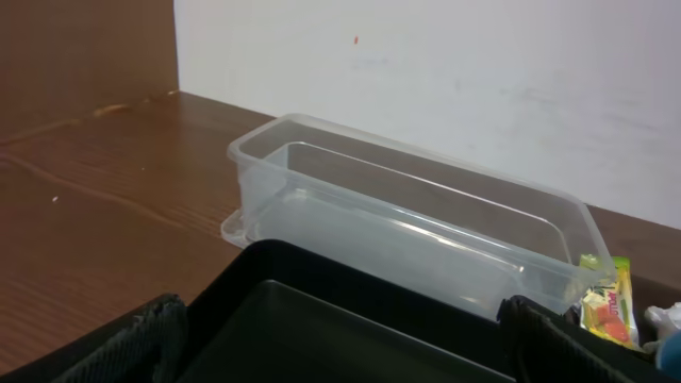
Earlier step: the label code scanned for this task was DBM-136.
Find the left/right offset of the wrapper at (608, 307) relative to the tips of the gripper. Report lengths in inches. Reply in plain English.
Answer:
Should be 10.2 inches right.
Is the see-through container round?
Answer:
No, the see-through container is rectangular.
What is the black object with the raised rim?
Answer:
It is a black tray or bin that looks empty in the part that can be seen.
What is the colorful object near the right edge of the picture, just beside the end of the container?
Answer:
It is a small packet with yellow, green and red on it.
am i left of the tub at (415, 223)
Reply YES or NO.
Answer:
YES
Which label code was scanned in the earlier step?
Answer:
The label code scanned was DBM-136.
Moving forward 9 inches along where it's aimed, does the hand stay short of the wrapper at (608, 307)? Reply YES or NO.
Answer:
NO
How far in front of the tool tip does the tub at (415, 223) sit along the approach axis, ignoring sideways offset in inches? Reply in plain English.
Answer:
It's 6.1 inches.
